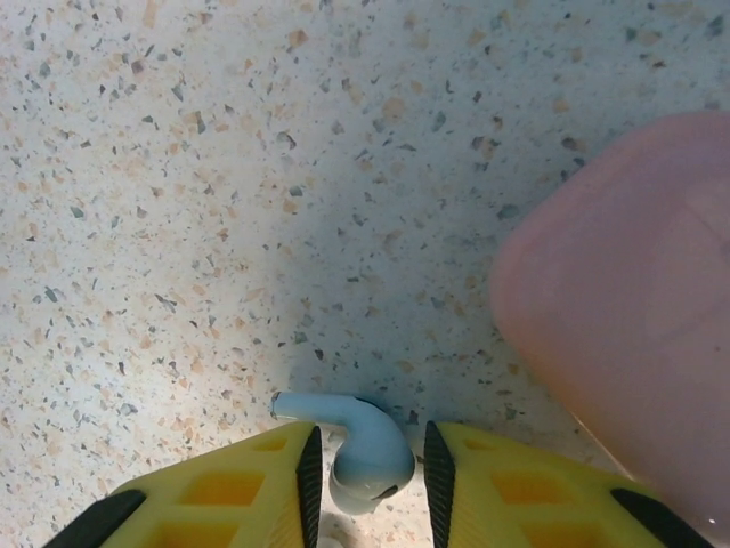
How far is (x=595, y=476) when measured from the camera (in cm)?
6.5

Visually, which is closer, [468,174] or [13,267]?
[468,174]

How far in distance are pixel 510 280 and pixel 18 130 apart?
0.128 meters

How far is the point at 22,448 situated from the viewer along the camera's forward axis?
0.140 m

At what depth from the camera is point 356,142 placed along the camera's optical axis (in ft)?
0.285

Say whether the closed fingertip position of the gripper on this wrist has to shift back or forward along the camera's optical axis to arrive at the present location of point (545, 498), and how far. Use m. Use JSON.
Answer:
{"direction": "back", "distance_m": 0.026}

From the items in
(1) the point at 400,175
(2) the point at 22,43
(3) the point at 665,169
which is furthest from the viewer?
(2) the point at 22,43

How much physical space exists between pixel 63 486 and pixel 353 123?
0.140 metres

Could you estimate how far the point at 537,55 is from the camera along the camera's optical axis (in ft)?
0.243

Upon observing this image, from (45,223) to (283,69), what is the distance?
3.16 inches

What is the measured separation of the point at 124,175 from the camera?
10.7cm

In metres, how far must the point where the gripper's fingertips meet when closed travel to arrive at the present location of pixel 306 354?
0.024

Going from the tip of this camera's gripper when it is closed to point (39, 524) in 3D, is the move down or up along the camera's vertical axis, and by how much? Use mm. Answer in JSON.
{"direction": "down", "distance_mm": 45}

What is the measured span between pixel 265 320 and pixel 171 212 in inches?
1.33

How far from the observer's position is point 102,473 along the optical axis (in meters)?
0.129

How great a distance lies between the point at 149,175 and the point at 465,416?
0.292 ft

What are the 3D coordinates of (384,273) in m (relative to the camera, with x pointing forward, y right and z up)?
(0.090, 0.004, 0.001)

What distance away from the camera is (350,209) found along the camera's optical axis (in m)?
0.090

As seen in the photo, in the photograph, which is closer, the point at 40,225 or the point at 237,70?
the point at 237,70

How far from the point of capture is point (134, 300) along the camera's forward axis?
0.370 ft

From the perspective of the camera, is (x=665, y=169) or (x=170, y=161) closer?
(x=665, y=169)

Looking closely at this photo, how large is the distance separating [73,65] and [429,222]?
9.4cm

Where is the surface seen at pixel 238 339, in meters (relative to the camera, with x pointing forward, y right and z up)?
(0.104, -0.030, -0.014)

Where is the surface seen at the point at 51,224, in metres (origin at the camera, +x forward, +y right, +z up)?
(0.118, -0.084, 0.014)

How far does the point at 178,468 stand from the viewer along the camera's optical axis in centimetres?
6.9

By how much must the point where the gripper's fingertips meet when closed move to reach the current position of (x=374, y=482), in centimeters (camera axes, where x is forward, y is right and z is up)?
(-1.1, 0.0, -0.3)

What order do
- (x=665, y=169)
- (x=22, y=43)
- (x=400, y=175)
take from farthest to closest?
(x=22, y=43)
(x=400, y=175)
(x=665, y=169)
